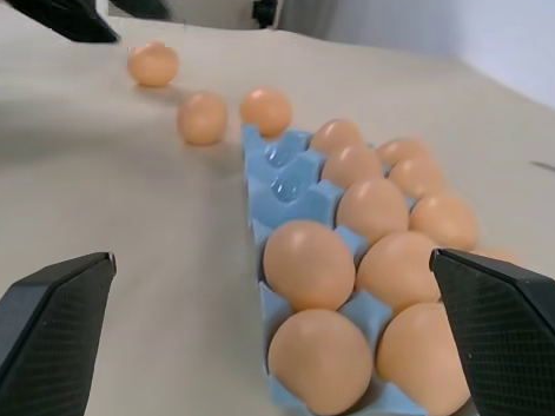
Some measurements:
Find the distance between the point at (546, 390) and the camera. Report lengths in centimeters. Reply in plain English. Answer: The point at (546, 390) appears at a camera distance of 6.7 centimetres.
What is the depth value of the point at (228, 245) (centimeters)? Reply in plain English. Answer: Seen from the camera, the point at (228, 245) lies at a depth of 27.2 centimetres.
In terms of distance to the camera, which is greater: the point at (449, 264) or the point at (137, 111)? Reply in plain English. Answer: Comparing how far the point at (449, 264) and the point at (137, 111) are from the camera, the farther is the point at (137, 111).
Could you estimate how far the point at (256, 286) is from the camera (centimeters)? Reply in plain English. Answer: Judging by eye, the point at (256, 286) is 24.8 centimetres from the camera.
Any idea how far the point at (137, 111) is from the point at (256, 286) (centimeters)? Reply in plain English. Answer: As the crow flies, the point at (137, 111) to the point at (256, 286) is 22.6 centimetres.
